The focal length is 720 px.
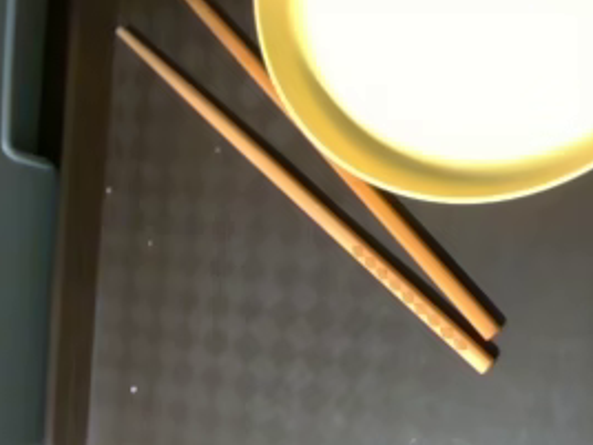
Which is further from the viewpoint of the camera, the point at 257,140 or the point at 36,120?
the point at 36,120

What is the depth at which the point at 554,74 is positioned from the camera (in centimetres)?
26.3

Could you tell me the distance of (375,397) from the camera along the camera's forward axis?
294 millimetres

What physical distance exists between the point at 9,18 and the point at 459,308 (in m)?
0.253

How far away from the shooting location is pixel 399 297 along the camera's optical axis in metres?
0.289

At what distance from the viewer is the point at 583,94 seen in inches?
10.11

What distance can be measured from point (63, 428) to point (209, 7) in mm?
220

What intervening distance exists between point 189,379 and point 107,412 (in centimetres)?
5.4

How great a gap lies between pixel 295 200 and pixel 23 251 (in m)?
0.148

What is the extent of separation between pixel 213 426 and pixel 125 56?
7.24 inches

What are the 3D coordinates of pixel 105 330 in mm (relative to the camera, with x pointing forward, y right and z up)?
(369, -94, -55)

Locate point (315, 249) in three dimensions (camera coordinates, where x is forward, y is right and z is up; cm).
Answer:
(31.1, 0.9, -1.2)

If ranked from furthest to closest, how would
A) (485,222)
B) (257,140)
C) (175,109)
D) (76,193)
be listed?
(76,193)
(175,109)
(257,140)
(485,222)

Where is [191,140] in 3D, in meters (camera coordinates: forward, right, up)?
(0.347, -0.048, 0.038)

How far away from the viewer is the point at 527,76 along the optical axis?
267 mm

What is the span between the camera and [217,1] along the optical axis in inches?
13.47

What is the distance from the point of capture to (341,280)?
0.304m

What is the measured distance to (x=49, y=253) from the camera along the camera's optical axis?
385 mm

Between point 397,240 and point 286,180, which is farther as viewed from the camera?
point 286,180

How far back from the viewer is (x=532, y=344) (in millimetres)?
262

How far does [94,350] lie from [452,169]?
0.206 metres

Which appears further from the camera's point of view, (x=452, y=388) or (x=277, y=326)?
(x=277, y=326)

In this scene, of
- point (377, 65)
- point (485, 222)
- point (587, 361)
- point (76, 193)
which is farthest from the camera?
point (76, 193)
